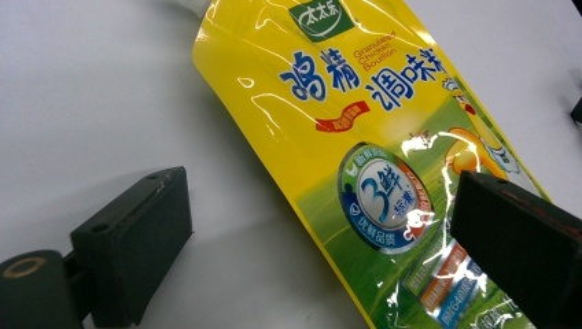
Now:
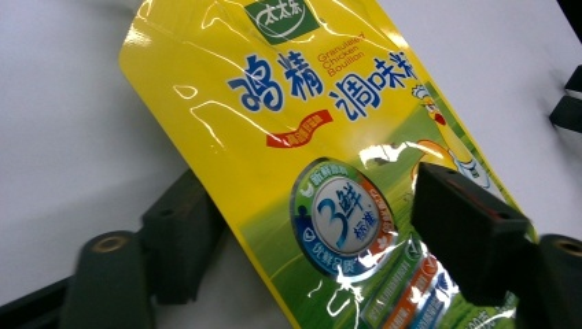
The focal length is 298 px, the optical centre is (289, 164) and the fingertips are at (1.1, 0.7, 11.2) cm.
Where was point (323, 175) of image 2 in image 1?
[365, 157]
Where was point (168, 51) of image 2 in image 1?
[229, 48]
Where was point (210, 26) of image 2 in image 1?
[263, 26]
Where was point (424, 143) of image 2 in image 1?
[457, 130]
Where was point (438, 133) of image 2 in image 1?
[469, 122]
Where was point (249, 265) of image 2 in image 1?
[304, 233]
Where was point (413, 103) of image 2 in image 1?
[444, 95]
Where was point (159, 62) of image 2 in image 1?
[222, 55]
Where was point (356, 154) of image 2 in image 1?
[392, 140]
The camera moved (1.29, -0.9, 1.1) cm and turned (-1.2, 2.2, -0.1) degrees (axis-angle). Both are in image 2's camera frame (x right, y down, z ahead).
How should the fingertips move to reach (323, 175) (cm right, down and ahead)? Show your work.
In image 1: (365, 157)
Lens distortion: small
With the camera's turn undone = (365, 157) rotated by (1.2, -2.2, 0.1) degrees = (353, 151)
Shift in x = 353 - 323 = 30 px
Pixels from centre = 353 - 289 = 64 px
Depth = (focal length * move right - pixels from centre * move ahead) / shift = (298 * 1.29 - 64 * 1.1) / 30 = (384.42 - 70.4) / 30 = 314.02 / 30 = 10.5 cm
Right of the camera = (x - centre x) * depth / focal length = (323 - 289) * 10.5 / 298 = 1.2 cm
Down from the camera = (y - centre y) * depth / focal length = (175 - 164) * 10.5 / 298 = 0.4 cm
Offset = (right, down, depth) - fingertips = (1.2, 0.4, 10.5) - (1.1, 0.7, 11.2) = (0.1, -0.3, -0.7) cm
Between the fingers? yes
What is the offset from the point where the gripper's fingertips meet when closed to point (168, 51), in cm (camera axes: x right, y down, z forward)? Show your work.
In image 1: (229, 48)
Lens distortion: small
With the camera's turn undone = (229, 48) rotated by (1.2, -2.2, 0.1) degrees = (217, 40)
Shift in x = 217 - 168 = 49 px
Pixels from centre = 217 - 289 = -72 px
Depth = (focal length * move right - pixels from centre * move ahead) / shift = (298 * 1.29 - (-72) * 1.1) / 49 = (384.42 - (-79.2)) / 49 = 463.62 / 49 = 9.5 cm
Right of the camera = (x - centre x) * depth / focal length = (168 - 289) * 9.5 / 298 = -3.9 cm
Down from the camera = (y - centre y) * depth / focal length = (51 - 164) * 9.5 / 298 = -3.6 cm
Offset = (right, down, depth) - fingertips = (-3.9, -3.6, 9.5) - (1.1, 0.7, 11.2) = (-5.0, -4.3, -1.7) cm
Between the fingers? no
